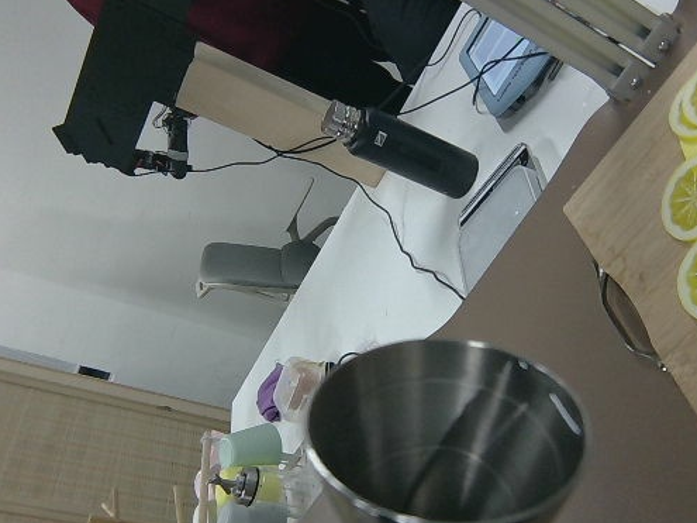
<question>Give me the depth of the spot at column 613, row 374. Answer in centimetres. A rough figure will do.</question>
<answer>45</answer>
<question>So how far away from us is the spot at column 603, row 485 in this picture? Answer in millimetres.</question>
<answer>432</answer>
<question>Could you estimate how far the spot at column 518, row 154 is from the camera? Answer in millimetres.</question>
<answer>803</answer>
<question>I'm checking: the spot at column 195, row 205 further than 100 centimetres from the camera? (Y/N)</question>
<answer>Y</answer>
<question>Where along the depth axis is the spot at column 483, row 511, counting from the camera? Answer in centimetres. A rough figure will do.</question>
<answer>21</answer>
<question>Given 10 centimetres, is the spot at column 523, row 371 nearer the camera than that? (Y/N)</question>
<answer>N</answer>
